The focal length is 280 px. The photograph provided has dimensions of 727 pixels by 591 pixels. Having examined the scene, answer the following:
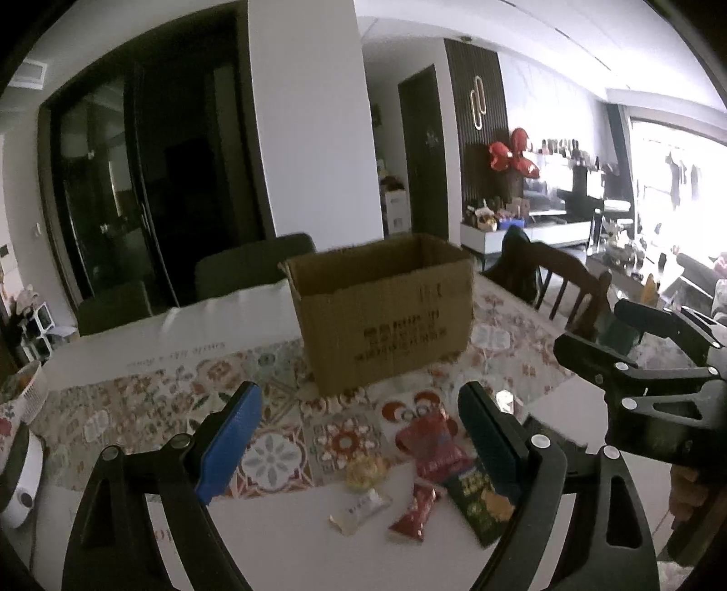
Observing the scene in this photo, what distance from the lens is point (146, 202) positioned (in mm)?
1150

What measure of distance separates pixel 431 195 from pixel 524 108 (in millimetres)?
1572

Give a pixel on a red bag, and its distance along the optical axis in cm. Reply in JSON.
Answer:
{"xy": [431, 441], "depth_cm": 25.7}

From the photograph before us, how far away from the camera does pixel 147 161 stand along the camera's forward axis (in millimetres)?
1065

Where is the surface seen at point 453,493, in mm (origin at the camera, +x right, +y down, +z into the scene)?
(87, 171, 208)

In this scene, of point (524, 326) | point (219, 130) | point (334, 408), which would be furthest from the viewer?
point (219, 130)

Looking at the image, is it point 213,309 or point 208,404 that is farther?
point 213,309

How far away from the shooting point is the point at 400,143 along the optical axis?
127.89 inches

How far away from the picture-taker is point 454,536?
178mm

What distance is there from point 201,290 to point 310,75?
3.927ft

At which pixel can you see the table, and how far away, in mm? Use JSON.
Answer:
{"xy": [254, 536], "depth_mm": 190}

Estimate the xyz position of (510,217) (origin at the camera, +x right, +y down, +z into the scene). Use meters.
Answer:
(1.390, -0.851, 2.225)

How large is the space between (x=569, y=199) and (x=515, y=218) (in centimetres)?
145.4

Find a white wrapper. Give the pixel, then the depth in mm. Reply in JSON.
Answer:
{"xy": [361, 504], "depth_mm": 215}

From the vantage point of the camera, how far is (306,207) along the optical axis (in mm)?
1366

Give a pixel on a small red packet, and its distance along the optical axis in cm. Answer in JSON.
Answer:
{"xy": [416, 513], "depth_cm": 19.2}

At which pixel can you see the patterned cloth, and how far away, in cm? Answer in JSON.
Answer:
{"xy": [149, 400], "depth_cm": 36.2}

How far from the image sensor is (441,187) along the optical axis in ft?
8.829

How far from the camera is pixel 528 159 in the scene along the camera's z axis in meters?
2.034

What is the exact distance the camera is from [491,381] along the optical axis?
0.342 metres

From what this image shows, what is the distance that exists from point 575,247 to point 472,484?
12.102 ft

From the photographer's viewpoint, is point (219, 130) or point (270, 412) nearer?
point (270, 412)
